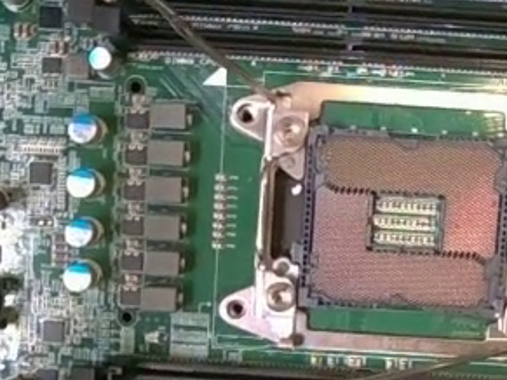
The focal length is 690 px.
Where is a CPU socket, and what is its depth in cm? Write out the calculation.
Pixel: (384, 223)
Edge pixels: (399, 351), (416, 89)
Span in pixels = √((416 - 399)² + (351 - 89)²) = 263 px
Actual span ≈ 7.6 cm
Depth = focal length × actual span / span in pixels = 690 × 7.6 / 263 = 19.9 cm
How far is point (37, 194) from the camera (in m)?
0.200
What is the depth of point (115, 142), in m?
0.198
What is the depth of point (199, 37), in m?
0.190
